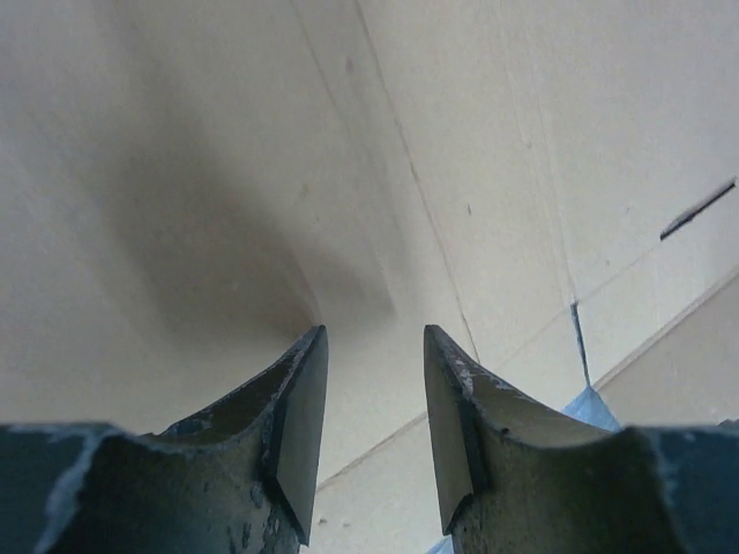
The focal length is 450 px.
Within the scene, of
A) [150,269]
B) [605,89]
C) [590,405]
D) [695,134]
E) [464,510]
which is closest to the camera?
[464,510]

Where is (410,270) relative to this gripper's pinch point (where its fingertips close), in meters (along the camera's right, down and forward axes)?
(0.015, -0.021, 0.014)

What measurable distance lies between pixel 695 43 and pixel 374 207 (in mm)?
164

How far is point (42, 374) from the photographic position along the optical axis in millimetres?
120

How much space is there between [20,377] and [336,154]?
106mm

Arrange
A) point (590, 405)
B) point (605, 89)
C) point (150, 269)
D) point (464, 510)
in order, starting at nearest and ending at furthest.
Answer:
1. point (464, 510)
2. point (150, 269)
3. point (605, 89)
4. point (590, 405)

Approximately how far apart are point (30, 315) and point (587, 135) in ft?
0.648

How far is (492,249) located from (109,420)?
143 millimetres

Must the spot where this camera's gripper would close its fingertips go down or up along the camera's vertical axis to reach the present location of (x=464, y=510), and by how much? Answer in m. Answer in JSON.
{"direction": "down", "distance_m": 0.022}

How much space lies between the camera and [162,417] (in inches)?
5.46

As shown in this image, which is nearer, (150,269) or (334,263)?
(150,269)

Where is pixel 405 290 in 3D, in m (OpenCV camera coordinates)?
(0.011, 0.005, 0.165)

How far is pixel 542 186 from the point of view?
179mm

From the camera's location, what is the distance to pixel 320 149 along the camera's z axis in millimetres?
133

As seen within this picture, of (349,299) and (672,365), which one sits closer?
(349,299)

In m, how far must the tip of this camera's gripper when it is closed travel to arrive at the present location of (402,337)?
0.026

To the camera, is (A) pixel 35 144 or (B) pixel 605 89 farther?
(B) pixel 605 89

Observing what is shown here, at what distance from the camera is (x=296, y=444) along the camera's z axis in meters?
0.092

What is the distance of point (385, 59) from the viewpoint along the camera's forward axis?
0.133m

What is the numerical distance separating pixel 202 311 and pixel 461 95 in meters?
0.107

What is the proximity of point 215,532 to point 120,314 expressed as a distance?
8.6 centimetres

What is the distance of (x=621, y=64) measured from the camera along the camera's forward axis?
0.580ft

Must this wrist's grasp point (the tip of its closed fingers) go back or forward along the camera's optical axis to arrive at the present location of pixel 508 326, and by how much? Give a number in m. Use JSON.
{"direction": "forward", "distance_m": 0.048}

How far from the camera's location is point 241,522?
0.063 metres

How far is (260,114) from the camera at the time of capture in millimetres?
123

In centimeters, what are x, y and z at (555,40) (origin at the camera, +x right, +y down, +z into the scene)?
(6.4, -8.4, 15.9)

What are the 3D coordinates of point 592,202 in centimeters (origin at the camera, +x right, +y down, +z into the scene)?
(9.4, -3.2, 19.5)
